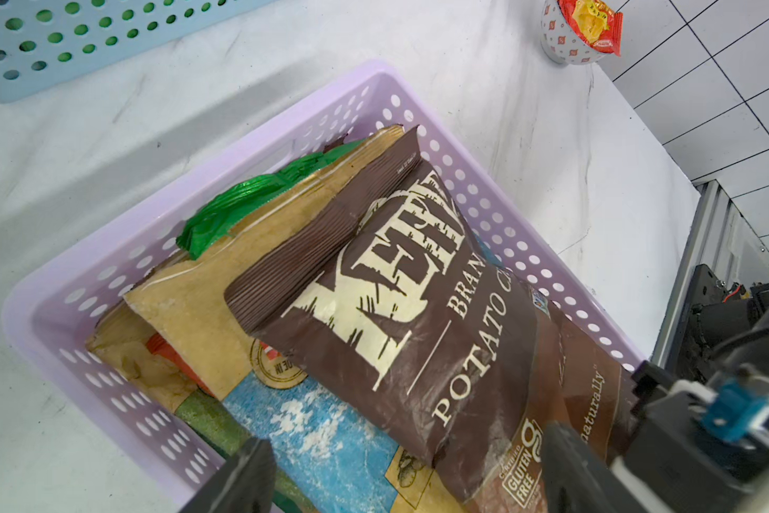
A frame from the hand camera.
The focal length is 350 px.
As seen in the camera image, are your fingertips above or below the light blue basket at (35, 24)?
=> below
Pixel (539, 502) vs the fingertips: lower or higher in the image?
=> lower
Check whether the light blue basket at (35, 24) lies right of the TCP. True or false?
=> false
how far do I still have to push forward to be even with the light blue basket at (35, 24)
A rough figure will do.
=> 17 centimetres
